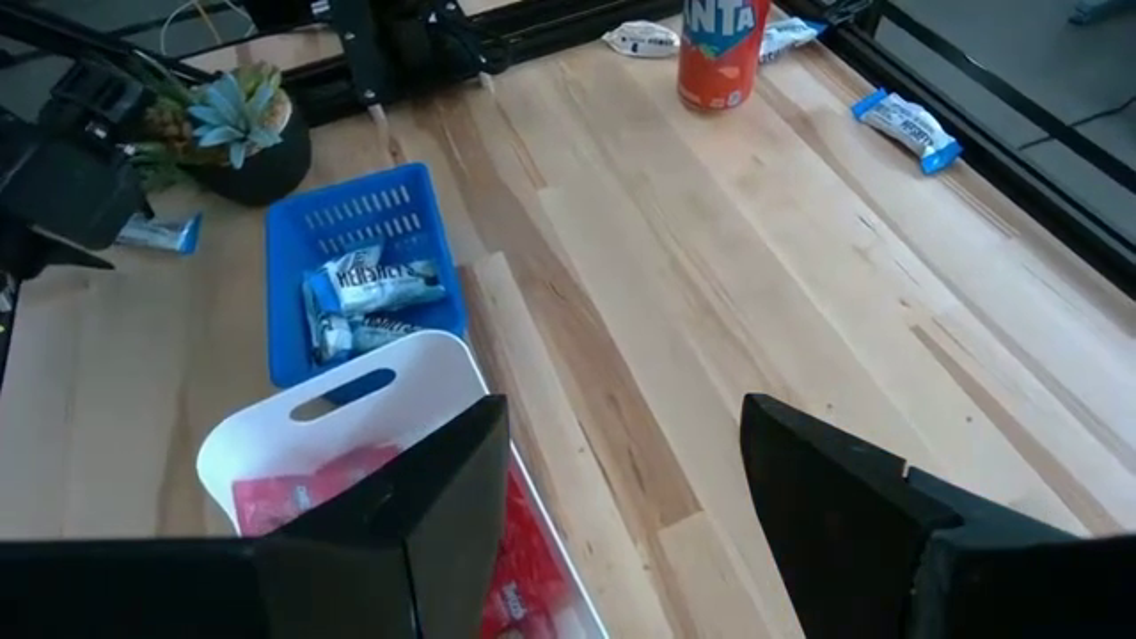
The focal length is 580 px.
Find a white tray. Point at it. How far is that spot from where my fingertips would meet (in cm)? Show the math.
Where the fingertips would meet: at (634, 417), depth ≈ 10.9 cm
White tray: at (347, 418), depth ≈ 31.9 cm
Forward = object depth − fingertip depth = 31.9 − 10.9 = 21.0 cm
Right of the fingertips ≈ -13.9 cm
Down from the fingertips ≈ 3.6 cm
Distance = √(forward² + right² + down²) = √(21.0² + (-13.9)² + 3.6²) = 25.4 cm
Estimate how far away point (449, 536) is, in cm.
7.0
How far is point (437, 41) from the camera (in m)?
0.530
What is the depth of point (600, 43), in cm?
57.6
